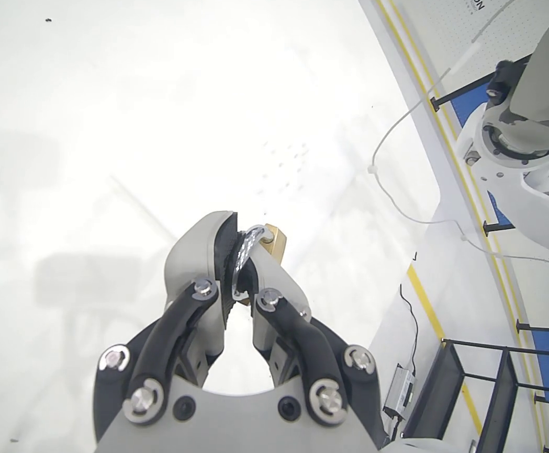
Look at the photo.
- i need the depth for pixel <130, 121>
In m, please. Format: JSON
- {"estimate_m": 0.20}
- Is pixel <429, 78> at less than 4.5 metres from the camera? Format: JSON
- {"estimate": true}
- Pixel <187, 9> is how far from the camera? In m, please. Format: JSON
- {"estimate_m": 0.26}
